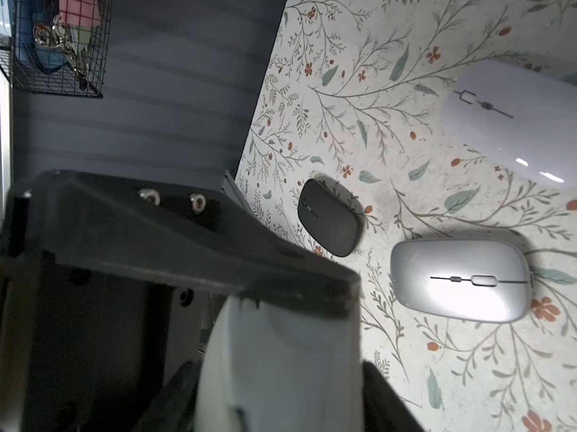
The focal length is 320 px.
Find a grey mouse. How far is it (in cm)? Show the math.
Location: (463, 278)
Edges: (392, 279), (531, 281)
Size in the image = sqrt((531 - 392)^2 + (281 - 279)^2) = 139 px
Physical size: about 10.2 cm
Distance from the camera = focal length * physical size / size in the image = 320 * 10.2 / 139 = 23.5 cm
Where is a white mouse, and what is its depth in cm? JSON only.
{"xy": [538, 125], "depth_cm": 20.1}
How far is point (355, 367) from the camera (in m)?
0.069
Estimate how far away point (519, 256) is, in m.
0.215
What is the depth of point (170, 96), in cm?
54.8
